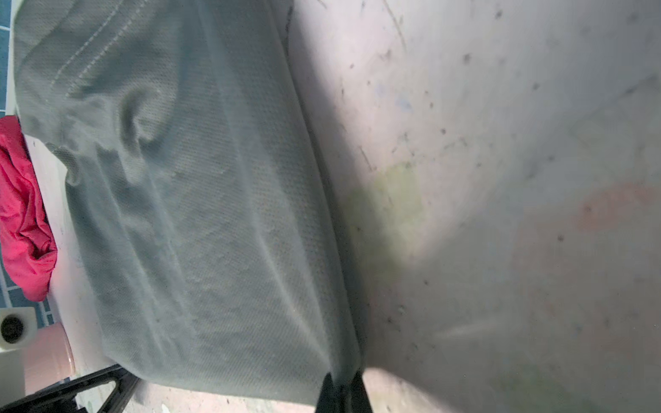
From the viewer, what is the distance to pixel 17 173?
0.43 meters

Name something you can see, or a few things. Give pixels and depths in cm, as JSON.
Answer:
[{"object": "grey t-shirt", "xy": [199, 204], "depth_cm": 11.7}]

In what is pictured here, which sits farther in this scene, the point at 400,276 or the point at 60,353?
the point at 60,353

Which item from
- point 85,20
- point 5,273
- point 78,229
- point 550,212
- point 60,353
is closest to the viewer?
point 550,212

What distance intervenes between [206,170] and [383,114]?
0.07 meters

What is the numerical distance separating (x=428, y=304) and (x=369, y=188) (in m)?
0.04

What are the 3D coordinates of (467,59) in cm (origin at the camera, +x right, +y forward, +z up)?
(3.4, 7.1, 3.3)

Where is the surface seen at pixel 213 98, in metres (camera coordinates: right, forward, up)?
(-0.041, 0.106, 0.036)

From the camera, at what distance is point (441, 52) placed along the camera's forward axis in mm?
74

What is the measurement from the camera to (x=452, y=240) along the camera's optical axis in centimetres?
7.7

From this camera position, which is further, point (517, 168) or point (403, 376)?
point (403, 376)

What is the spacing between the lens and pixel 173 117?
116 millimetres

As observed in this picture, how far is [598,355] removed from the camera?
0.06 m

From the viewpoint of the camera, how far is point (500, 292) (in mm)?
71

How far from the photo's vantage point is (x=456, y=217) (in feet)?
0.25

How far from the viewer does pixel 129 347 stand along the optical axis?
0.20 m

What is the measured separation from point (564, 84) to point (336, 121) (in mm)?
58

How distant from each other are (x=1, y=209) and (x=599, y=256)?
0.67 meters
